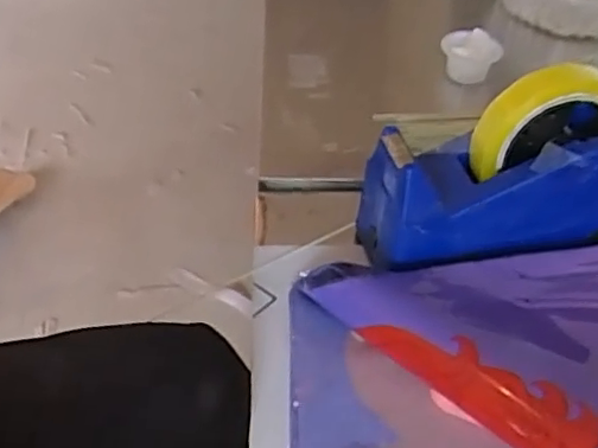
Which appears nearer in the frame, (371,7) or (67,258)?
(67,258)

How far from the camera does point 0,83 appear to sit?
141.8 cm

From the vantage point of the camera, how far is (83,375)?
377mm

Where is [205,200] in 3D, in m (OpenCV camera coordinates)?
(-0.157, -0.039, 1.214)

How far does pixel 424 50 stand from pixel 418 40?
0.033 metres

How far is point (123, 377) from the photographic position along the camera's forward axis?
1.245 feet

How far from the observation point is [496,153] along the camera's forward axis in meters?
0.437

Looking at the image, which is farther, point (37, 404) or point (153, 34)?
point (153, 34)

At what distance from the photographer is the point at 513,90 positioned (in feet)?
1.392

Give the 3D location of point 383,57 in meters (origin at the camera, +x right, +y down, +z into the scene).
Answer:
(0.194, -0.380, 1.626)

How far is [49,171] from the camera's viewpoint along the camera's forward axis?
48.19 inches

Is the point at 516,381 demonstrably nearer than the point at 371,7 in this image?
Yes

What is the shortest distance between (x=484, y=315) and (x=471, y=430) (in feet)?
0.222

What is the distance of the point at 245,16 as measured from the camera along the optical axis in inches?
65.96

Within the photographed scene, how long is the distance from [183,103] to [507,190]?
104.5cm

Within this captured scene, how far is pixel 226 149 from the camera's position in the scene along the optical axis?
49.83 inches

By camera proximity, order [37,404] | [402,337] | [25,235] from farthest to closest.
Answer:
[25,235]
[402,337]
[37,404]

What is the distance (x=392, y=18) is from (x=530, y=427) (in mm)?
1278

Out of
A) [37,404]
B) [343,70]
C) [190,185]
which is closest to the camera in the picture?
[37,404]

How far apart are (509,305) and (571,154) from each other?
98 mm

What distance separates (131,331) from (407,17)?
1.264 m

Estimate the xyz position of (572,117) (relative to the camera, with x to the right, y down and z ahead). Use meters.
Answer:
(0.171, -0.066, 0.440)

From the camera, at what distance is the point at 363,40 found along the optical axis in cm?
162.9
